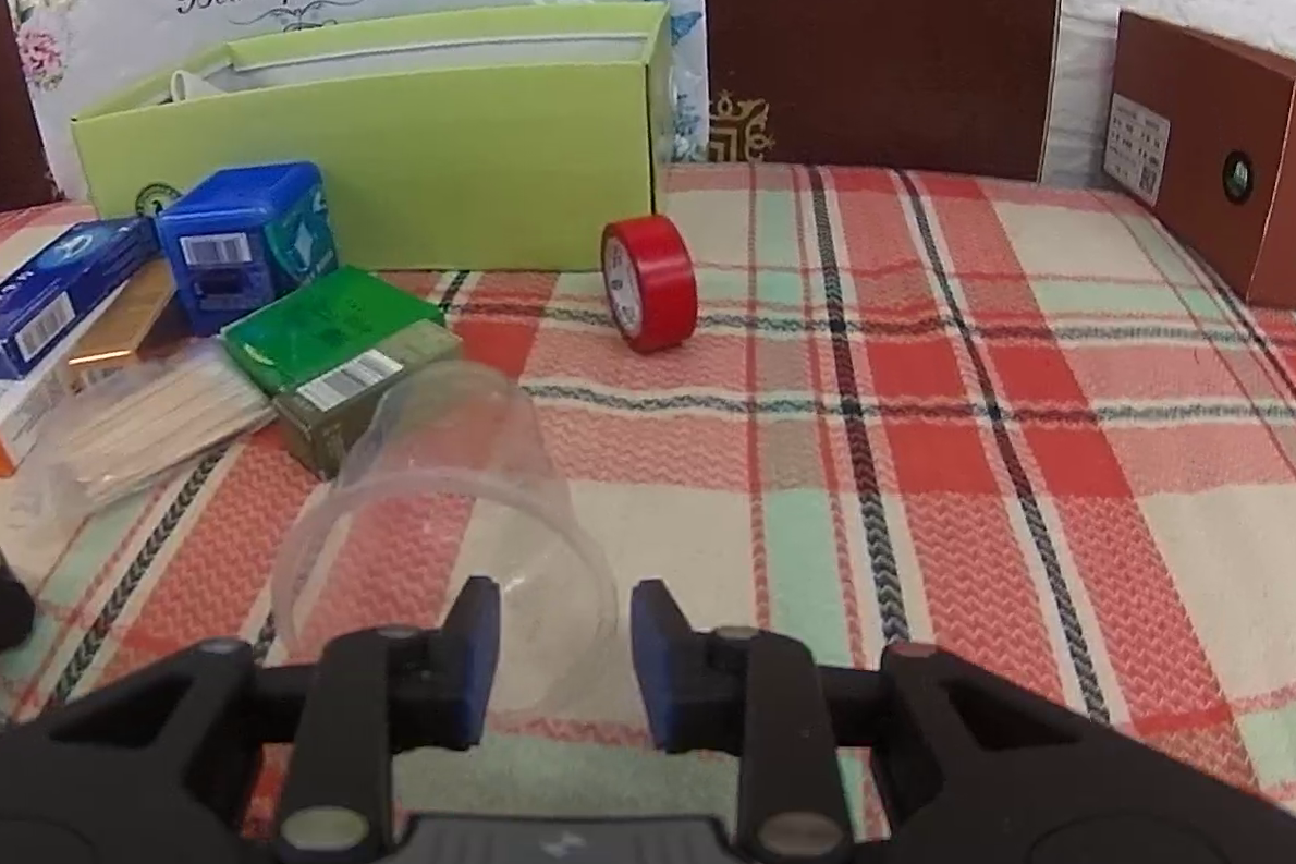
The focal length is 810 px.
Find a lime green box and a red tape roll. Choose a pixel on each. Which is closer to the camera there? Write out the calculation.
Lime green box: at (471, 138), depth ≈ 30.7 cm
Red tape roll: at (646, 266), depth ≈ 26.7 cm
Comparison: 26.7 < 30.7
Closer to the camera: red tape roll
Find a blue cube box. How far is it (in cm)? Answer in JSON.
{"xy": [246, 236], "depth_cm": 28.7}
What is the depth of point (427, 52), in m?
0.438
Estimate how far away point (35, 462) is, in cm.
25.8
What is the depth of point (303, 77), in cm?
45.7
